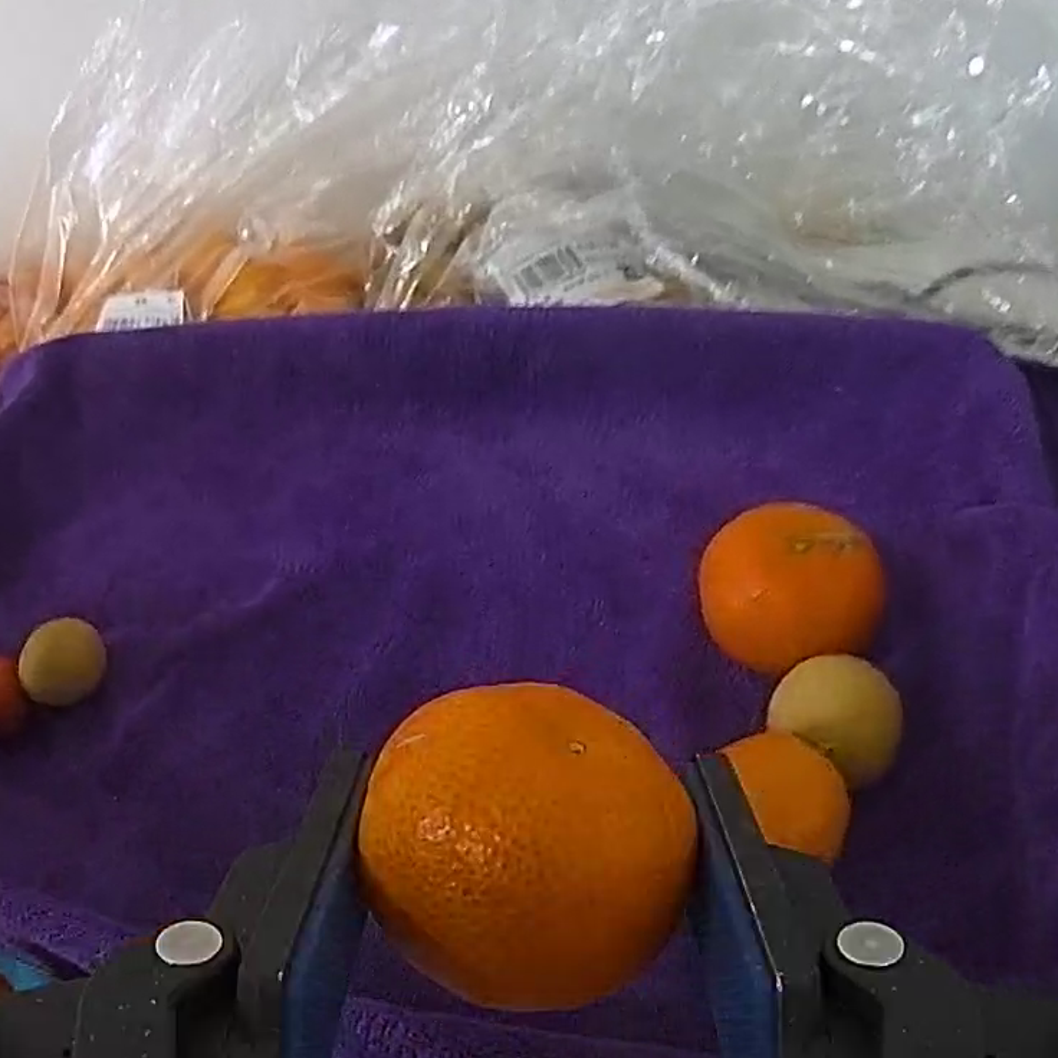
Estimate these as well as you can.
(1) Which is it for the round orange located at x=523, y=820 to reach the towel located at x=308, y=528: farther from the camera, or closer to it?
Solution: farther
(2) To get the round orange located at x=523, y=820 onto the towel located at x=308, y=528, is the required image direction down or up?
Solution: up
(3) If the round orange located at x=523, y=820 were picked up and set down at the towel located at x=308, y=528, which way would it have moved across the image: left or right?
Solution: left
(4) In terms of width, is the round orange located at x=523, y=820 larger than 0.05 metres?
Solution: no
